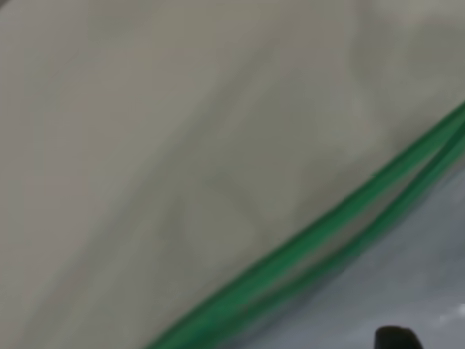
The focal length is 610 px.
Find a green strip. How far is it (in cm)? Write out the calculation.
Position in the image: (230, 311)
Edges: (306, 229), (336, 267)
Apparent size = √((336 − 306)² + (267 − 229)²) = 48 px
Real size ≈ 2.7 cm
Distance = focal length × real size ÷ apparent size = 610 × 2.7 ÷ 48 = 34.3 cm
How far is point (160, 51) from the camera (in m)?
0.356
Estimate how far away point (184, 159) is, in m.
0.341
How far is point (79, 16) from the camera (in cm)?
35.7
